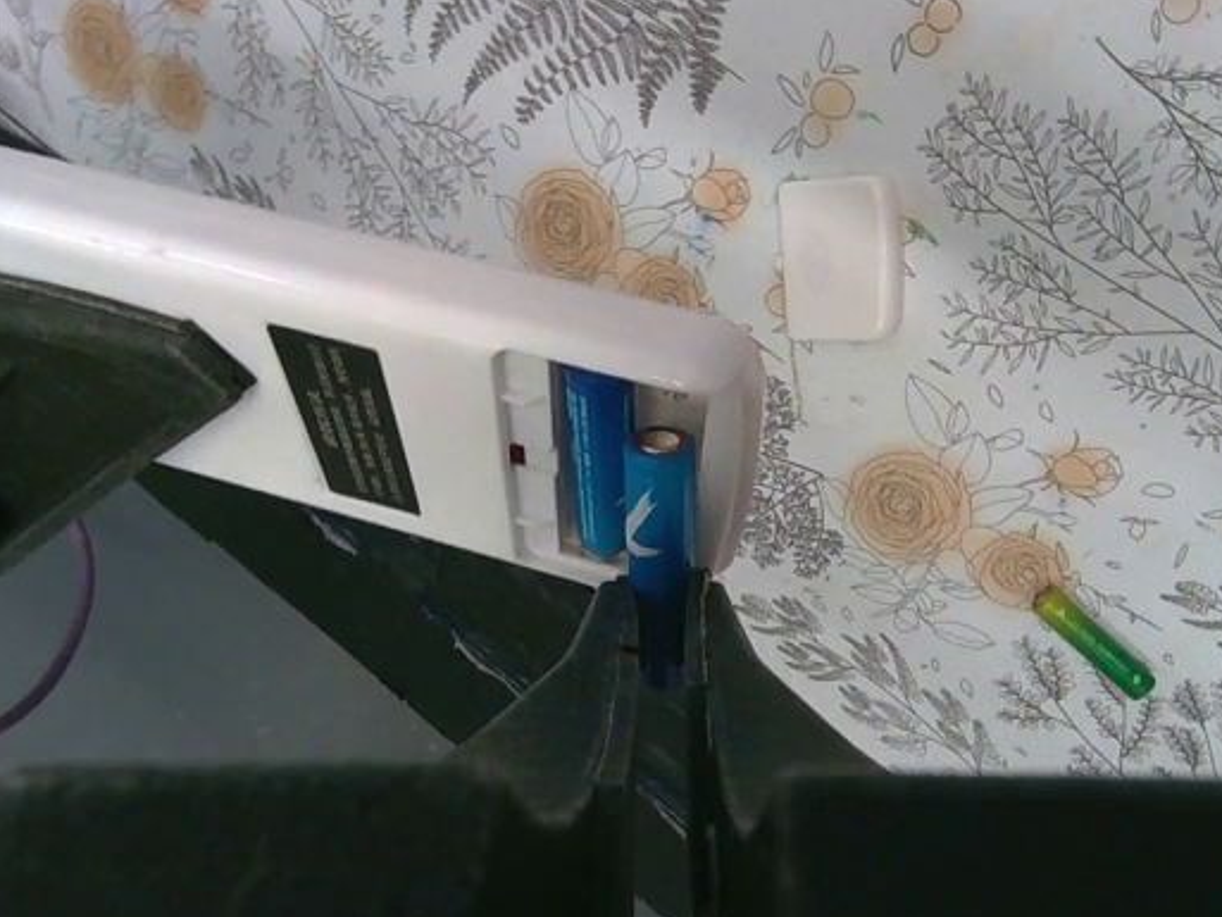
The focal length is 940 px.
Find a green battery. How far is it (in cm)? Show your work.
Position in the image: (1054, 608)
Edges: (1042, 596), (1148, 692)
Size in the image = √((1148 - 1042)² + (692 - 596)²) = 143 px
Actual size ≈ 4.3 cm
Distance from the camera = focal length · actual size / size in the image = 940 · 4.3 / 143 = 28.3 cm
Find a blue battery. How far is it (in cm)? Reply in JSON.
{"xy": [599, 401], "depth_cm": 12.5}
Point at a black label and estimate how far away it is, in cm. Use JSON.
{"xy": [334, 377], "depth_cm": 13.2}
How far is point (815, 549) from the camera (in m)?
0.325
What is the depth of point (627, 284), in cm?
31.7
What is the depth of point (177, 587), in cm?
47.2
